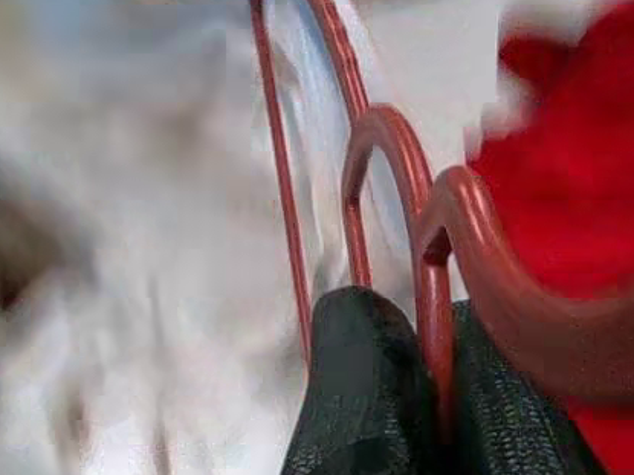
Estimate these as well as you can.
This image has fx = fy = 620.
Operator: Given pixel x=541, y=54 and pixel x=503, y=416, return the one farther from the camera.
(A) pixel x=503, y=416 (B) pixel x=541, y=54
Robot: B
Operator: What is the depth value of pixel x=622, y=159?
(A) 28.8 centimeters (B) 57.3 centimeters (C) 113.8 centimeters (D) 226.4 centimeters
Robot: A
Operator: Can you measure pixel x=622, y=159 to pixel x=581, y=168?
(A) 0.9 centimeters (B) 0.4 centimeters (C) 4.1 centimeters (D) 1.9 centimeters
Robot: D
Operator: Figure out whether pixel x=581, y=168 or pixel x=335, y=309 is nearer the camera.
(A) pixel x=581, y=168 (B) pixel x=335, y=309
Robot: B
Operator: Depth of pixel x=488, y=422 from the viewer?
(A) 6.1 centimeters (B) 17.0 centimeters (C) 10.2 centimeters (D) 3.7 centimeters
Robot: A
